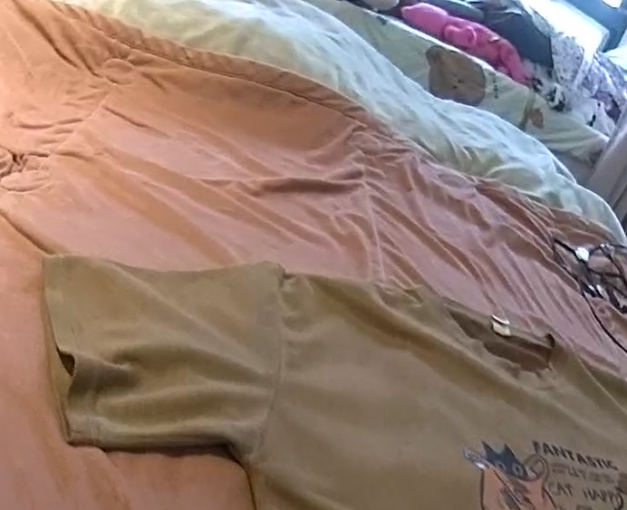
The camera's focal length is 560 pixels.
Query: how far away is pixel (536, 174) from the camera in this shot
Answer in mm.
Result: 1062 millimetres
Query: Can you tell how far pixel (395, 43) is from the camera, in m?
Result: 1.492 metres
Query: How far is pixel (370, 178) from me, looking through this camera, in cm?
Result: 81.3 centimetres
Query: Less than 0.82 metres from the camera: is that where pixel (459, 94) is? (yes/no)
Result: no
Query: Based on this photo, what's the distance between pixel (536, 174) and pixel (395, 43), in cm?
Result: 63.7 centimetres
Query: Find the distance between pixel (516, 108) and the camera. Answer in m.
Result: 1.582 metres
